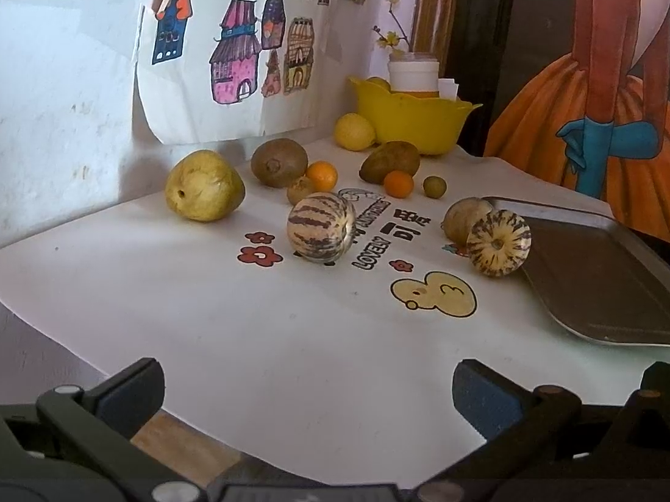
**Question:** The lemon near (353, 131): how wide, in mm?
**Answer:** 61 mm.

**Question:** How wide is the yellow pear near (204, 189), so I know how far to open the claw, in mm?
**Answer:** 57 mm.

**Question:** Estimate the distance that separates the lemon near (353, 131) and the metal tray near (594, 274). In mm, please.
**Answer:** 399 mm.

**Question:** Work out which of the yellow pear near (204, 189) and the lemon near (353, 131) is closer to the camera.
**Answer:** The yellow pear.

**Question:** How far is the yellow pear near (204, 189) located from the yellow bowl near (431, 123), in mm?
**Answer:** 446 mm.

